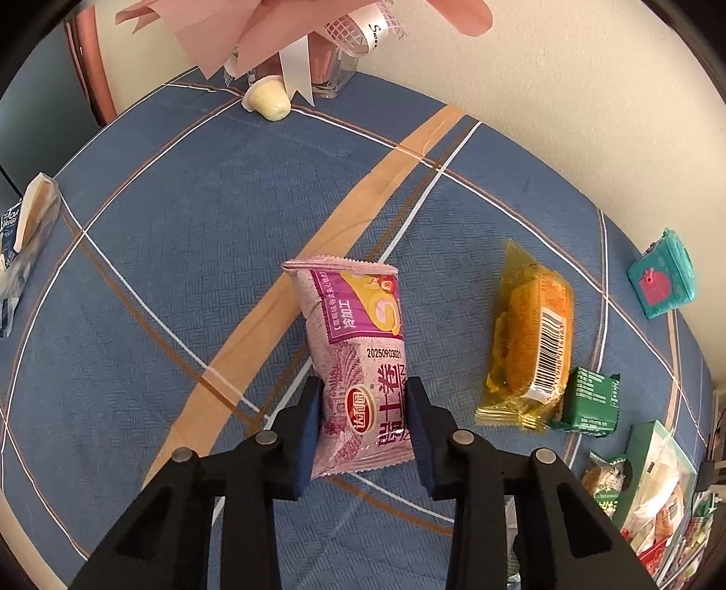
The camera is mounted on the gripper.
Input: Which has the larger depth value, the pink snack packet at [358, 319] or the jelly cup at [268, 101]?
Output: The jelly cup
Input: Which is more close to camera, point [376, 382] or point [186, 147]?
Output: Point [376, 382]
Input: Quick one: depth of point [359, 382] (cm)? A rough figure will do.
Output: 11 centimetres
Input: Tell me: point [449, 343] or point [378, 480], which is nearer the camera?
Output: Point [378, 480]
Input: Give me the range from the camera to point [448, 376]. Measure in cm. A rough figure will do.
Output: 15 centimetres
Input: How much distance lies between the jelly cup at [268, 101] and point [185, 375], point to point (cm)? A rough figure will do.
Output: 24 centimetres
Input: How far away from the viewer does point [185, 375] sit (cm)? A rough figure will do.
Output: 13 centimetres
